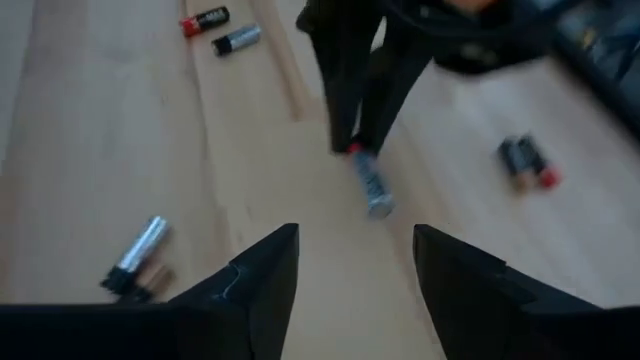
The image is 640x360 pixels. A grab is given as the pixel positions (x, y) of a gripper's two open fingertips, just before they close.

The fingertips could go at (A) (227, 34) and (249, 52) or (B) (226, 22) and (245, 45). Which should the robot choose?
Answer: A

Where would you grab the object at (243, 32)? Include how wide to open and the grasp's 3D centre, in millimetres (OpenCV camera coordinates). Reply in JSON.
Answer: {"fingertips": [[208, 57], [264, 29]], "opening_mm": 67, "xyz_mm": [-82, -134, 312]}

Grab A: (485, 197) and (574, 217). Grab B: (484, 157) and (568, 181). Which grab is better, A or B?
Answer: B

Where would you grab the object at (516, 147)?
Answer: [[492, 170], [553, 162]]

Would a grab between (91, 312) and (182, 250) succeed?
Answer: Yes

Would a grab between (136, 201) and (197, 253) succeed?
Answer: Yes

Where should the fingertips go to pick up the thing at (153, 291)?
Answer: [[117, 245], [187, 279]]

